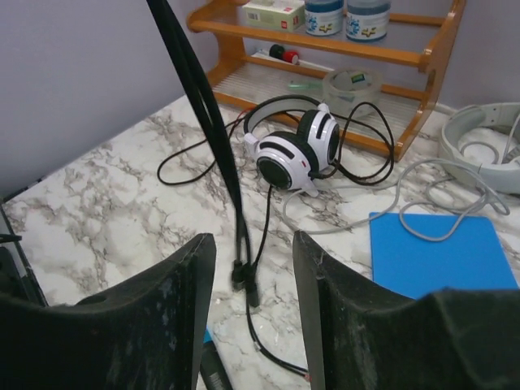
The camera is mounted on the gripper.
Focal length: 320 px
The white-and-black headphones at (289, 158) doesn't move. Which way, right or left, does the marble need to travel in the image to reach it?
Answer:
right
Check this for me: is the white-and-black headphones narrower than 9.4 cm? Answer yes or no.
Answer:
no
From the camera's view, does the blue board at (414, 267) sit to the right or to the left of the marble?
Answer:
right
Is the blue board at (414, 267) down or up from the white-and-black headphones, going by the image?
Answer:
down
